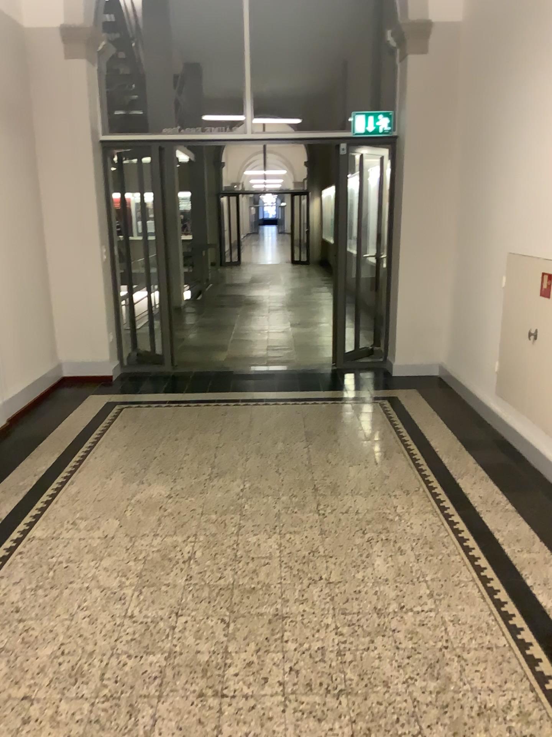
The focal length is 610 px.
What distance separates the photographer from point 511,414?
159 inches

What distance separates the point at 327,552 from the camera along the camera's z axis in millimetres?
2746

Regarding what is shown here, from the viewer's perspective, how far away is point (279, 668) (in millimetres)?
2047

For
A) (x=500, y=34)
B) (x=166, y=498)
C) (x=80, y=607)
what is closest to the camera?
(x=80, y=607)

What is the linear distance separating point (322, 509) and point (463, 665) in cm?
120

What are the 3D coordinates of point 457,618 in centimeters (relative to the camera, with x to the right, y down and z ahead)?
(68, 97, 228)

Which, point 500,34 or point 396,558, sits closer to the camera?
point 396,558

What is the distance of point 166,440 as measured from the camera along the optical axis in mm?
4094

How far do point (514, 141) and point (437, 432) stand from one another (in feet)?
6.45

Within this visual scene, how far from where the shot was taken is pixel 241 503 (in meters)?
3.22

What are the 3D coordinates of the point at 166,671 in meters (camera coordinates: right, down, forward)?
(-0.36, 1.04, 2.04)

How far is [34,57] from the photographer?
487cm

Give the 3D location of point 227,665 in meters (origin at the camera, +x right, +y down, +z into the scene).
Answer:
(-0.16, 1.03, 2.06)

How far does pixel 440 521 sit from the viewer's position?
3.01m

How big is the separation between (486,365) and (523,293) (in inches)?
25.4

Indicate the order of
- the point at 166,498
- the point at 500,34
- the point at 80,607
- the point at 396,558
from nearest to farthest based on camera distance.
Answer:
the point at 80,607, the point at 396,558, the point at 166,498, the point at 500,34

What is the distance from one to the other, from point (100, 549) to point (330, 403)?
244 cm

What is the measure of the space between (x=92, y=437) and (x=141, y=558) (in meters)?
1.63

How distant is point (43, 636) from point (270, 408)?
270 centimetres

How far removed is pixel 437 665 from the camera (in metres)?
2.05

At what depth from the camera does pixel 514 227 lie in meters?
3.99

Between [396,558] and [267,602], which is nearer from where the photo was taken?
[267,602]

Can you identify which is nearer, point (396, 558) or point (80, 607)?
point (80, 607)
